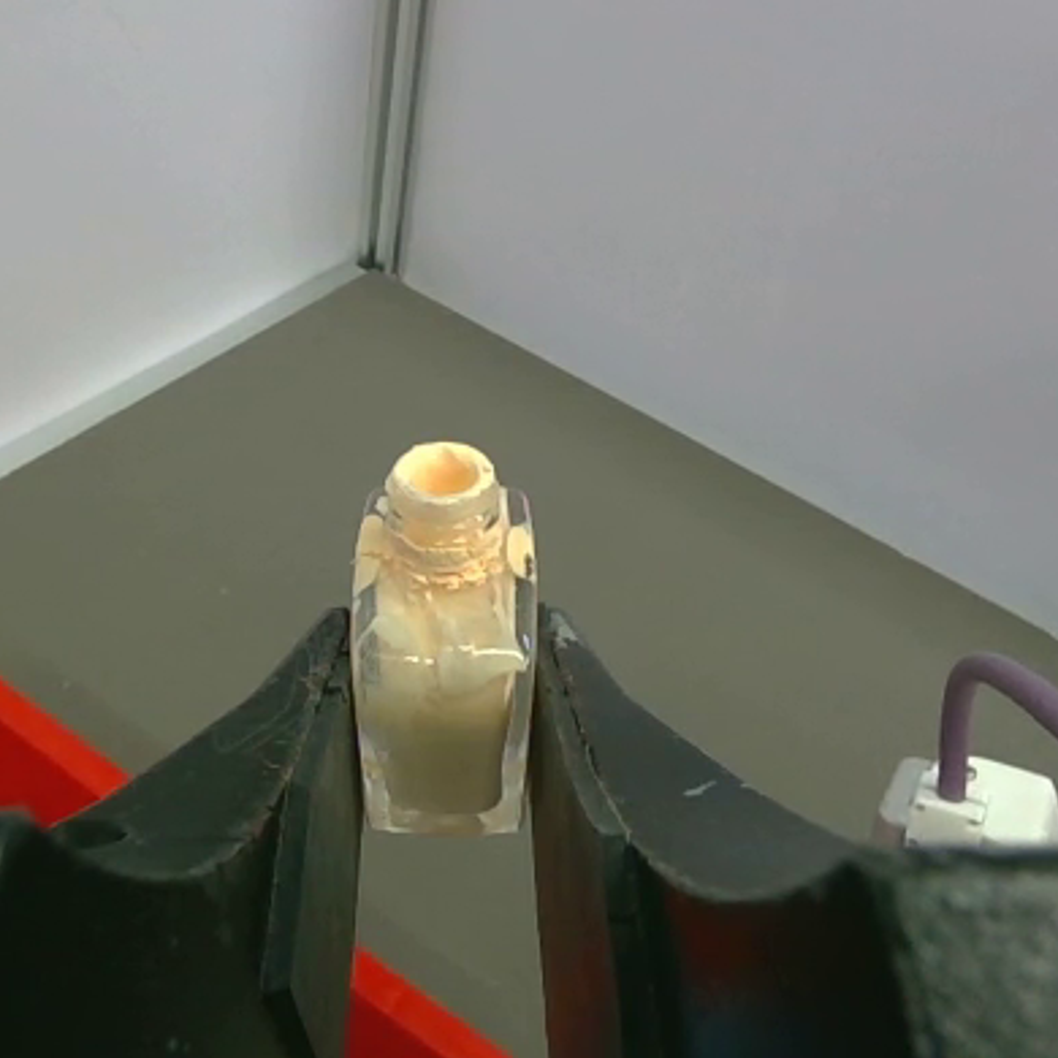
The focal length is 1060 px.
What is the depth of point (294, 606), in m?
0.570
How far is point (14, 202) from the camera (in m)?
0.563
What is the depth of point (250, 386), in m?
0.698
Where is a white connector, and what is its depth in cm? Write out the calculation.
Position in the image: (1013, 807)
Edge pixels: (883, 801), (1056, 801)
Apparent size = 1056 − 883 = 173 px
True size ≈ 4.7 cm
Distance from the camera = focal length × true size ÷ apparent size = 1060 × 4.7 ÷ 173 = 28.8 cm
